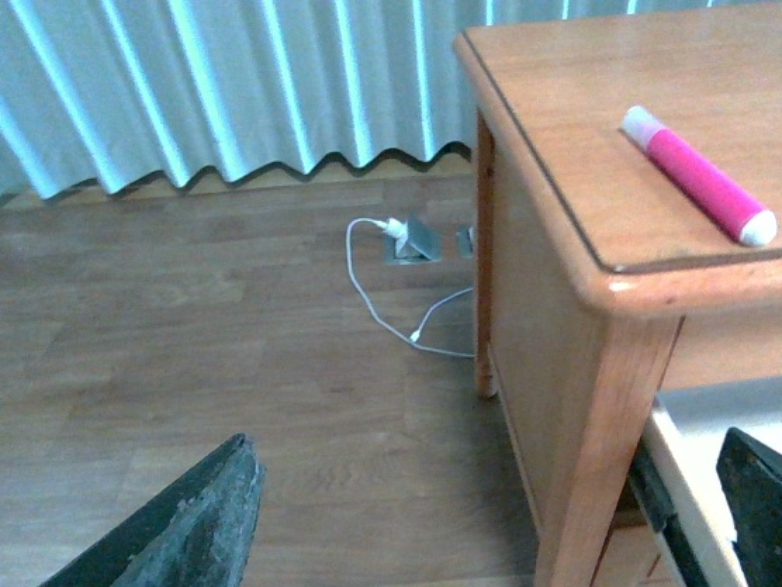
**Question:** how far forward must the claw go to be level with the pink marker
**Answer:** 176 millimetres.

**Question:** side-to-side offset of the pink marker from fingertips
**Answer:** 130 millimetres to the right.

